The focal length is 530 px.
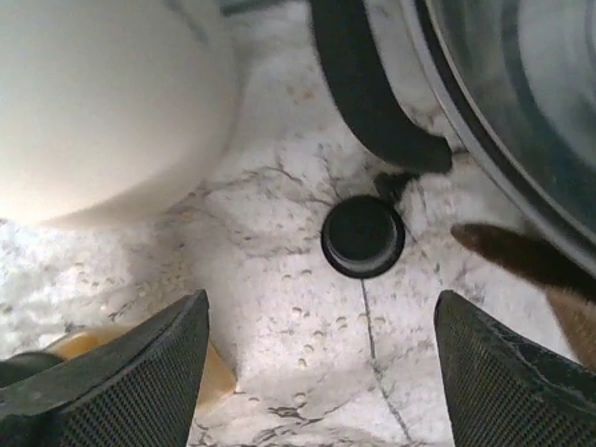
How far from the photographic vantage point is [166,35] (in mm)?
175

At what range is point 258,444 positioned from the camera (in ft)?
0.76

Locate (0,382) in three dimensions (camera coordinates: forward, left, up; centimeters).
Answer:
(14.5, 8.1, -4.3)

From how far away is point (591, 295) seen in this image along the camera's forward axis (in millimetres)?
147

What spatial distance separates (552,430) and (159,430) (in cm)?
7.4

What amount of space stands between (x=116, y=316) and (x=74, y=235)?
0.155ft

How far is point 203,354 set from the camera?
5.63 inches

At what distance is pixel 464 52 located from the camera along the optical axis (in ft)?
0.61

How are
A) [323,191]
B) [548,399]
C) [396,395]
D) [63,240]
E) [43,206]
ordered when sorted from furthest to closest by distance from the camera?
[63,240]
[323,191]
[396,395]
[43,206]
[548,399]

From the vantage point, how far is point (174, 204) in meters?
0.24

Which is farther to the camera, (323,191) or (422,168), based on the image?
(323,191)

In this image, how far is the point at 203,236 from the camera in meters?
0.25

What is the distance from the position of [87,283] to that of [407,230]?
157 millimetres

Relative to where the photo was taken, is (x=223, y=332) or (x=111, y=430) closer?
(x=111, y=430)

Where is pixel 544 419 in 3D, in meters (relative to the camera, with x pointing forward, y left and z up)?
(0.071, -0.035, -0.028)

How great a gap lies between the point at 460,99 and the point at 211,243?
0.14 meters

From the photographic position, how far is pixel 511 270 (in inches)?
6.46

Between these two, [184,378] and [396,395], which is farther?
[396,395]

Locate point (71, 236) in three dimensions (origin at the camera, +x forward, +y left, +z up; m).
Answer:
(0.267, 0.113, -0.007)

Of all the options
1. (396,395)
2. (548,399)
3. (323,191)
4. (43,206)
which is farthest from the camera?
(323,191)

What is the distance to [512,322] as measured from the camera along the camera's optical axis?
21.6cm

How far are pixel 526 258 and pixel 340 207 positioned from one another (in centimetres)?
6.8

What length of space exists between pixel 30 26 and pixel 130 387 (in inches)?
3.72
